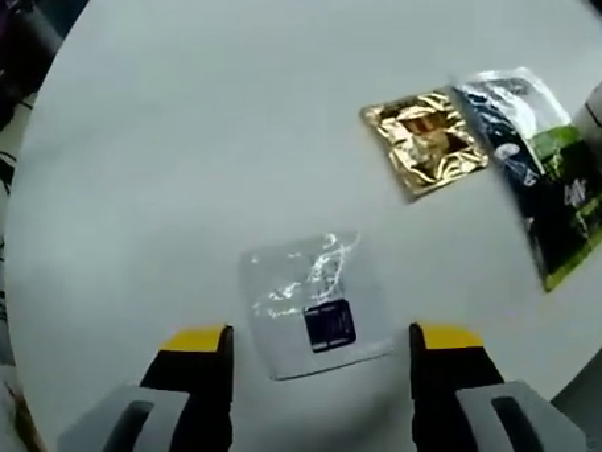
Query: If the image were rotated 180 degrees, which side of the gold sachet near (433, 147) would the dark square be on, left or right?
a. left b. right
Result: b. right
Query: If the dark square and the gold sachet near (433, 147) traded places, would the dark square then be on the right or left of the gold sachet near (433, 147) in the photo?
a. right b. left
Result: a. right
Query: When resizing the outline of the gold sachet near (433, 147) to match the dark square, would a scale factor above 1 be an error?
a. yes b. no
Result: a. yes
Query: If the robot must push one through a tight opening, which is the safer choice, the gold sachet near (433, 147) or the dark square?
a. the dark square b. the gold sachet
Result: a. the dark square
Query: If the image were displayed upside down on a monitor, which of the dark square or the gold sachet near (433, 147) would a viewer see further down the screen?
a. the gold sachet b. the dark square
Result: a. the gold sachet
